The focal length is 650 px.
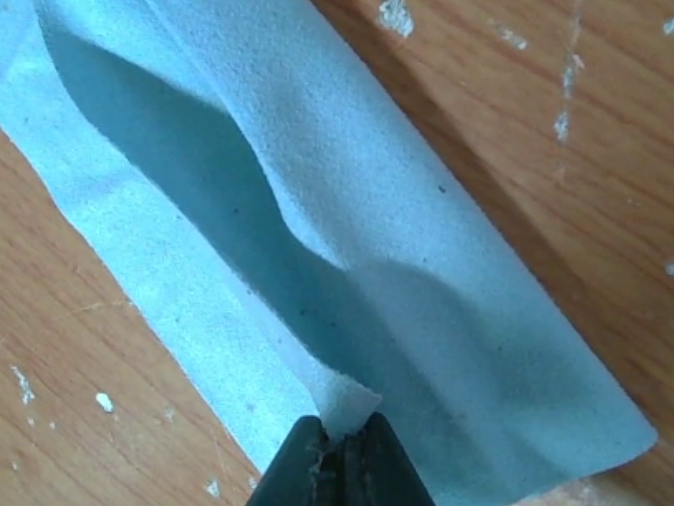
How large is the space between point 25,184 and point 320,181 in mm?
75

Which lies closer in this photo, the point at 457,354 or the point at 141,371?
the point at 457,354

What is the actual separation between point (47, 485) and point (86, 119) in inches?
3.68

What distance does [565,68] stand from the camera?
3.30 inches

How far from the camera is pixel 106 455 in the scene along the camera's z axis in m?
0.146

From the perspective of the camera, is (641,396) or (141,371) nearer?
(641,396)

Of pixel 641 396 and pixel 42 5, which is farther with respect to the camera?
pixel 42 5

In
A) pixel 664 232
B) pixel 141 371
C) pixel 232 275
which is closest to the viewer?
pixel 664 232

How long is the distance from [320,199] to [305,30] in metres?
0.025

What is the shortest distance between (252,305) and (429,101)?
45 millimetres

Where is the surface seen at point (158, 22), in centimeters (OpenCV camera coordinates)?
(-2.9, -3.8, 10.3)

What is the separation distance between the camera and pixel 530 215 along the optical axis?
9.1cm

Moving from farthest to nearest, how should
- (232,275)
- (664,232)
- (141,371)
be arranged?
(141,371) → (232,275) → (664,232)

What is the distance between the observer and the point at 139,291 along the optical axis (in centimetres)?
12.6

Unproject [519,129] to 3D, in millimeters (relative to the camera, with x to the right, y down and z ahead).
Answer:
(25, -17, 88)

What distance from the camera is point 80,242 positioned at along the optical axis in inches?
5.19

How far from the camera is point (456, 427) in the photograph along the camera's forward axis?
0.328ft

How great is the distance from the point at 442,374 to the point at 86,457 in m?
0.093

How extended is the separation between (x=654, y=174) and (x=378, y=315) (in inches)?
1.67

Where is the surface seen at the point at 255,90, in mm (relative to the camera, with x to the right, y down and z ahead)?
(-12, -24, 95)

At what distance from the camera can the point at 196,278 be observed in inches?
4.67

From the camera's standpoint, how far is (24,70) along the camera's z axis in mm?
125

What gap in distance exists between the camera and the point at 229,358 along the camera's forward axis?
0.120m
